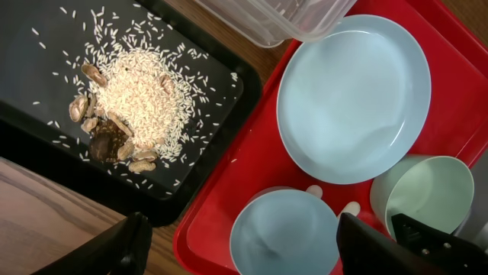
Question: How far must the fingertips go to be at the red serving tray at pixel (229, 192) (millimetres)?
Answer: approximately 202mm

Question: am i left of the blue-green bowl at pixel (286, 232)
Answer yes or no.
Answer: yes

Question: Along the gripper's pointing direction, how far is the fingertip plane from the black tray at pixel (46, 123) (millimetres)?
Answer: approximately 153mm

Question: From the tips of the fingers, how far is it to the pale blue plate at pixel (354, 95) (millimetres)?
Answer: approximately 248mm

Question: Which way, and how far, should the hand shift sideways to be centered on the black tray at pixel (46, 123) (millimetres)?
Answer: left: 196mm

Question: Teleop check — nudging the hand 100mm forward, would it still be short of the blue-green bowl? Answer yes or no.
Answer: yes

Question: From the wrist camera's point of view, how high or low is the blue-green bowl relative to the gripper's aim (millimetres)?
Answer: down: 172mm

